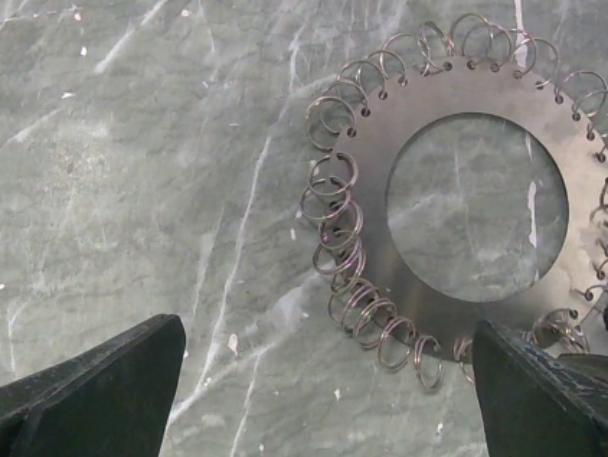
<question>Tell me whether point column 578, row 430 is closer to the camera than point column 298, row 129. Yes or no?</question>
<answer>yes</answer>
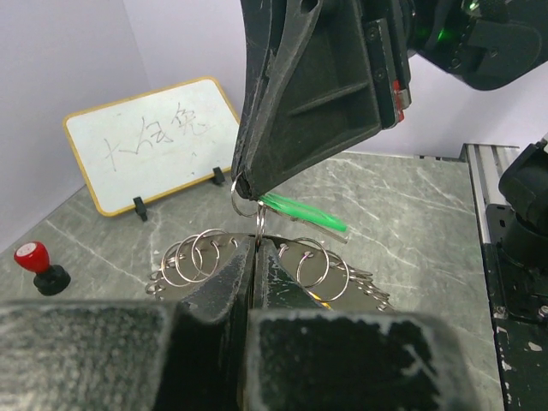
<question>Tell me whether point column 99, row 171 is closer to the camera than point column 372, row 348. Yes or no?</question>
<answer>no</answer>
